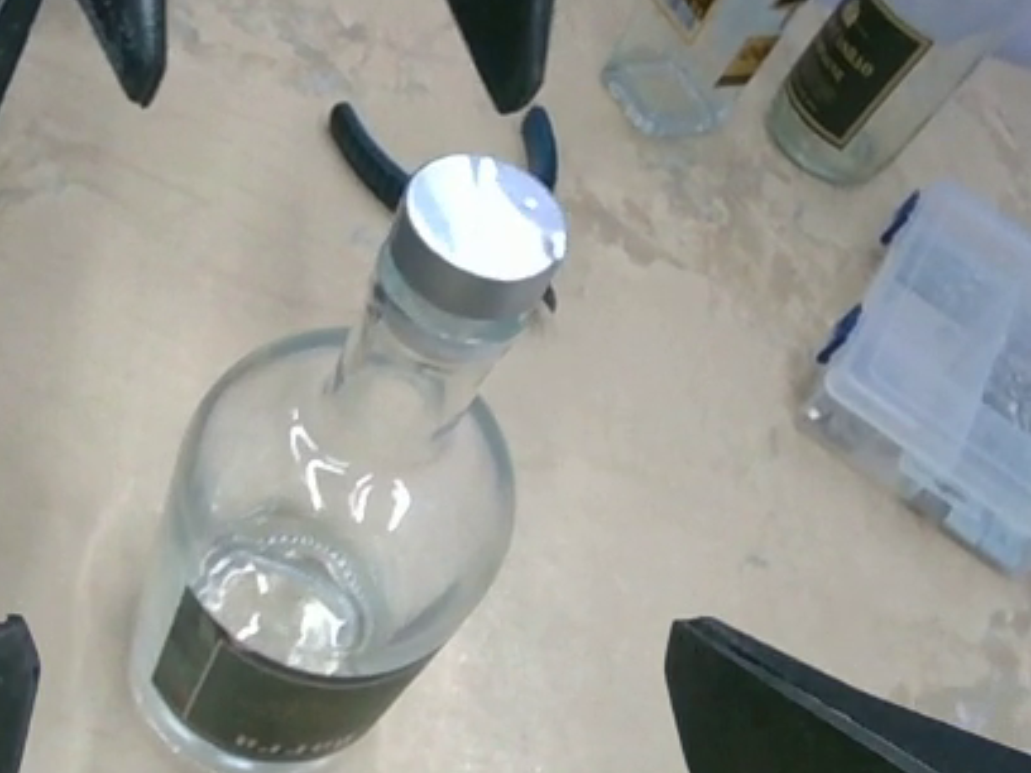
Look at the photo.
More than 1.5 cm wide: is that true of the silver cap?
yes
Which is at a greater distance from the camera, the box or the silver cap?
the box
